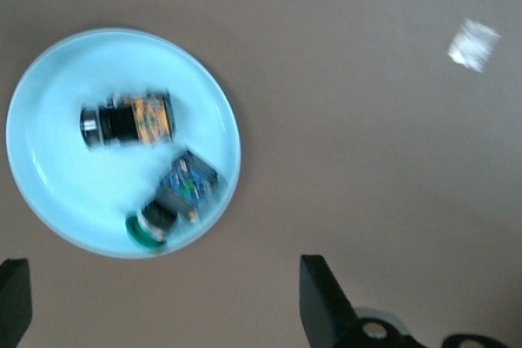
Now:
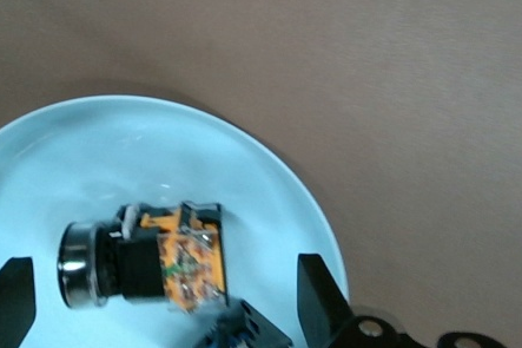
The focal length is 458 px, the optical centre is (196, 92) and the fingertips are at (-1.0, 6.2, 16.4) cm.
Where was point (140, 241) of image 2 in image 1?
[123, 109]
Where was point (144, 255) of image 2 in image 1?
[125, 116]
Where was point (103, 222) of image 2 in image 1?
[102, 102]
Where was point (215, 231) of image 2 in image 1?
[163, 102]
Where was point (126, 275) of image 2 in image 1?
[117, 127]
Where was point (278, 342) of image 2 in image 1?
[206, 166]
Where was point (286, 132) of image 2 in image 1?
[204, 48]
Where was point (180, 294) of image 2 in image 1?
[147, 136]
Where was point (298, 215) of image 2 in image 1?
[213, 97]
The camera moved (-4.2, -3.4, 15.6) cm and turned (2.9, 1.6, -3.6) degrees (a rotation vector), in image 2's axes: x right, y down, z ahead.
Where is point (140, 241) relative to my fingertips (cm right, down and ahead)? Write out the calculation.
In image 1: (123, 109)
Lens distortion: small
Corrected for the turn = (123, 109) rotated by (-2.9, -1.6, 3.6) degrees = (108, 127)
Disparity in y = 127 - 241 = -114 px
Pixels from centre = 127 - 92 = 35 px
Depth = (focal length × move down - pixels from centre × move ahead) / disparity = (458 × (-3.4) - 35 × 15.6) / (-114) = (-1557.2 - 546) / (-114) = -2103.2 / (-114) = 18.4 cm
Right of the camera = (x - centre x) × depth / focal length = (140 - 196) × 18.4 / 458 = -2.2 cm
Down from the camera = (y - centre y) × depth / focal length = (241 - 92) × 18.4 / 458 = 6.0 cm
Offset = (right, down, depth) - fingertips = (-2.2, 6.0, 18.4) - (-1.0, 6.2, 16.4) = (-1.2, -0.2, 2.0) cm
Between the fingers? no
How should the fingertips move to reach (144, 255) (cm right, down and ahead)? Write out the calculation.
In image 1: (125, 116)
Lens distortion: small
Corrected for the turn = (125, 116) rotated by (-2.9, -1.6, 3.6) degrees = (109, 135)
Disparity in y = 135 - 255 = -120 px
Pixels from centre = 135 - 92 = 43 px
Depth = (focal length × move down - pixels from centre × move ahead) / disparity = (458 × (-3.4) - 43 × 15.6) / (-120) = (-1557.2 - 670.8) / (-120) = -2228 / (-120) = 18.6 cm
Right of the camera = (x - centre x) × depth / focal length = (144 - 196) × 18.6 / 458 = -2.1 cm
Down from the camera = (y - centre y) × depth / focal length = (255 - 92) × 18.6 / 458 = 6.6 cm
Offset = (right, down, depth) - fingertips = (-2.1, 6.6, 18.6) - (-1.0, 6.2, 16.4) = (-1.1, 0.4, 2.2) cm
Between the fingers? no
